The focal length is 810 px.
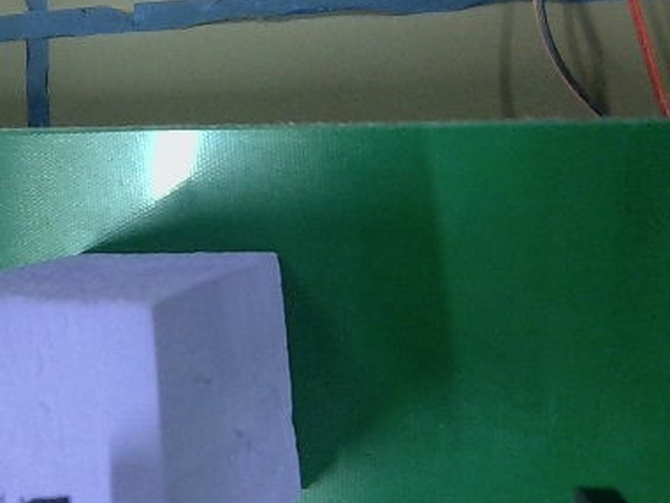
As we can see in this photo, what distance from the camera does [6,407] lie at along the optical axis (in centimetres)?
16.1

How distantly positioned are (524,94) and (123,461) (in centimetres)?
15.3

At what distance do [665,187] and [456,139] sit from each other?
0.137 ft

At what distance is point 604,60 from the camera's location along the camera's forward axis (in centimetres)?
23.1

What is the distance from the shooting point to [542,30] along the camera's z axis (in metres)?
0.23

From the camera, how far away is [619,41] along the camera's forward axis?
0.751ft

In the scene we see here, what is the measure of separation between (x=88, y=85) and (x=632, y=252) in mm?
195

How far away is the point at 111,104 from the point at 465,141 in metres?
0.15

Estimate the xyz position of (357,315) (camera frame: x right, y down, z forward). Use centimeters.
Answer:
(0.5, 1.5, 18.9)

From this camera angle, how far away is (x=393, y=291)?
186 mm

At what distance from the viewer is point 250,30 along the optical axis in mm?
261

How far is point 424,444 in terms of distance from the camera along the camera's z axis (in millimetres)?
188

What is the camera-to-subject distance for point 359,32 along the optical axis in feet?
0.82

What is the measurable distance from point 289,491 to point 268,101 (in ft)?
0.41

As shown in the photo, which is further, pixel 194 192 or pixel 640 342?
pixel 194 192

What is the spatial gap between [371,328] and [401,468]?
33 mm

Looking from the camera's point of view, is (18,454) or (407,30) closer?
(18,454)

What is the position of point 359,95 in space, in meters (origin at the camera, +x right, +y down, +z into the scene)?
(0.008, -0.049, 0.253)

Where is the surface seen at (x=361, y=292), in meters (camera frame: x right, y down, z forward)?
(0.006, 0.009, 0.188)

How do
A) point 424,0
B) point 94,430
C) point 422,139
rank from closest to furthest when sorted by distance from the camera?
point 94,430, point 422,139, point 424,0

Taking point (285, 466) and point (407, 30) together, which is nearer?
point (285, 466)

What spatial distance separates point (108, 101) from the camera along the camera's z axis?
0.28 meters

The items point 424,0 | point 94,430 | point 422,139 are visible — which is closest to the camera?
point 94,430
